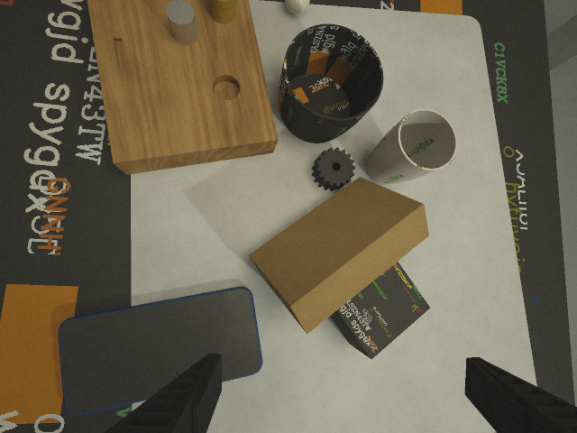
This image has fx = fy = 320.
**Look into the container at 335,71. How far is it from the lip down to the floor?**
About 6 centimetres.

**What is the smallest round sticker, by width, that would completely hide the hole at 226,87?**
About 2 centimetres.

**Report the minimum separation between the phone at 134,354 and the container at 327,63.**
About 15 centimetres.

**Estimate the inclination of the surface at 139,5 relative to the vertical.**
About 90°.

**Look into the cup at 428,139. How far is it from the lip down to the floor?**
About 7 centimetres.

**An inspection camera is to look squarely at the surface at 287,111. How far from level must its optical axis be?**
About 5°.

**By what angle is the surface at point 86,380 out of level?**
About 0°.

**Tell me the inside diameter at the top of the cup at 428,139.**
About 5 centimetres.

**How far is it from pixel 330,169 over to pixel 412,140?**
About 8 centimetres.

